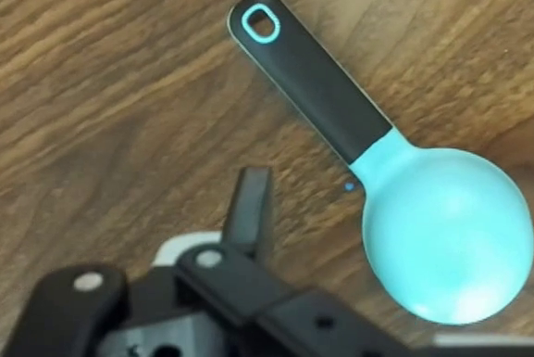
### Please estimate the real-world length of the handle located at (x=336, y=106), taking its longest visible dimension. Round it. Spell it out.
seven centimetres

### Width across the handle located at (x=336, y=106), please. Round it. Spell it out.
two centimetres

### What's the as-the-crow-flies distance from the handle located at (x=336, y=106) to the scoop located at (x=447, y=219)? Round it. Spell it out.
six centimetres

